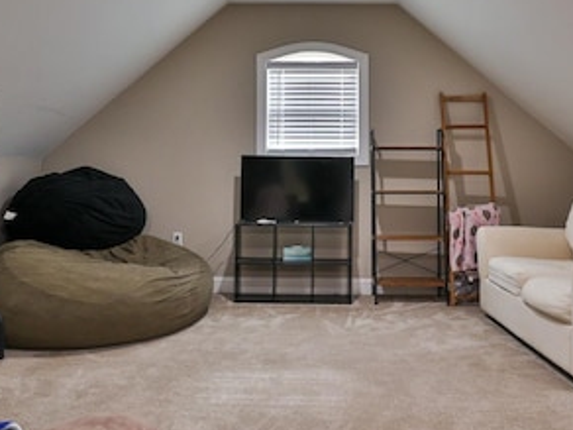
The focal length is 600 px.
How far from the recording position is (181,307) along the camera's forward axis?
12.8ft

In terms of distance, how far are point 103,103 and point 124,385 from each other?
2819mm

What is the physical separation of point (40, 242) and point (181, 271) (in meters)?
1.06

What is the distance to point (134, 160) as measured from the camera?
5176 millimetres

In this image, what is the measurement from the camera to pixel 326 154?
5146 millimetres

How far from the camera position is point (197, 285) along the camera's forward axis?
13.5ft

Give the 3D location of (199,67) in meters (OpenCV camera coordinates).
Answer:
(-0.75, -1.28, 5.12)

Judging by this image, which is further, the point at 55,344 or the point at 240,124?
the point at 240,124

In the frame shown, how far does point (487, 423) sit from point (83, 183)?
324cm

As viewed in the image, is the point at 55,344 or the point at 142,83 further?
the point at 142,83

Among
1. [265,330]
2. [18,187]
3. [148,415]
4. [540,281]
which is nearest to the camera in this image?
[148,415]

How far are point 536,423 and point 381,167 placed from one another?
292cm

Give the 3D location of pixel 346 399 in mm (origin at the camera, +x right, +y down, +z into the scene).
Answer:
(279, 830, 2774)

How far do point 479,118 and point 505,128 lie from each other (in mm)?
235

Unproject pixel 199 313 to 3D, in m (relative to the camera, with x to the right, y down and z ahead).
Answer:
(-0.58, 0.65, 4.15)

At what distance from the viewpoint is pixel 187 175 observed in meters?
5.16

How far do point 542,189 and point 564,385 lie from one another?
8.31 feet

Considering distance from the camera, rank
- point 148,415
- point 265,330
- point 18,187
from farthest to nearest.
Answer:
1. point 18,187
2. point 265,330
3. point 148,415

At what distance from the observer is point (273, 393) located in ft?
9.37

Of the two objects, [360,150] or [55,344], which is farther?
[360,150]

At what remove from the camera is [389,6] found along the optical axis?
501 centimetres

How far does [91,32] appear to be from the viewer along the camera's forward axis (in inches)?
149

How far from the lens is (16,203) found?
14.6 ft
